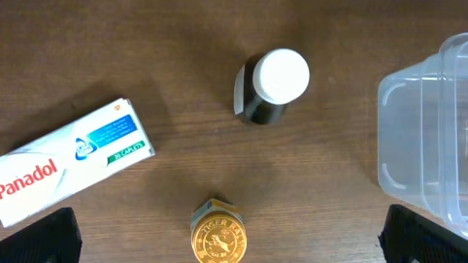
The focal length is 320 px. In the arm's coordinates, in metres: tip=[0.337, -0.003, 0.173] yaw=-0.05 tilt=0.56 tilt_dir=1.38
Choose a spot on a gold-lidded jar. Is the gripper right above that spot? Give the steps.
Gold-lidded jar: at (219, 234)
Where the gripper would land: (213, 171)
Error right in the picture ≈ 0.003 m
Error up in the picture ≈ -0.040 m
Picture right, in the arm's axes = (cos(yaw), sin(yaw)) = (cos(-0.05), sin(-0.05)) = (0.999, -0.050)
Picture up, in the arm's axes = (-sin(yaw), cos(yaw)) = (0.050, 0.999)
Move = error right * picture right + error up * picture up = 0.003 * (0.999, -0.050) + (-0.040) * (0.050, 0.999) = (0.001, -0.040) m
New position = tip + move = (0.337, -0.003) + (0.001, -0.040) = (0.338, -0.043) m
Length of the move = sqrt(0.001^2 + (-0.040)^2) = 0.040 m
Lined up (within 0.02 m)? 0.040 >= 0.02, so no
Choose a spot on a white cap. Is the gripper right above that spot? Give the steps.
White cap: at (274, 83)
Where the gripper would land: (213, 171)
Error right in the picture ≈ 0.029 m
Error up in the picture ≈ 0.059 m
Picture right, in the arm's axes = (cos(yaw), sin(yaw)) = (cos(-0.05), sin(-0.05)) = (0.999, -0.050)
Picture up, in the arm's axes = (-sin(yaw), cos(yaw)) = (0.050, 0.999)
Move = error right * picture right + error up * picture up = 0.029 * (0.999, -0.050) + 0.059 * (0.050, 0.999) = (0.032, 0.057) m
New position = tip + move = (0.337, -0.003) + (0.032, 0.057) = (0.369, 0.054) m
Length of the move = sqrt(0.032^2 + 0.057^2) = 0.065 m
Lined up (within 0.02 m)? 0.065 >= 0.02, so no
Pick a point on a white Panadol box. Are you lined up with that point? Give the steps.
White Panadol box: at (63, 173)
Where the gripper would land: (213, 171)
Error right in the picture ≈ -0.115 m
Error up in the picture ≈ 0.000 m
Picture right, in the arm's axes = (cos(yaw), sin(yaw)) = (cos(-0.05), sin(-0.05)) = (0.999, -0.050)
Picture up, in the arm's axes = (-sin(yaw), cos(yaw)) = (0.050, 0.999)
Move = error right * picture right + error up * picture up = -0.115 * (0.999, -0.050) + 0.000 * (0.050, 0.999) = (-0.115, 0.006) m
New position = tip + move = (0.337, -0.003) + (-0.115, 0.006) = (0.222, 0.003) m
Length of the move = sqrt((-0.115)^2 + 0.006^2) = 0.115 m
Lined up (within 0.02 m)? 0.115 >= 0.02, so no
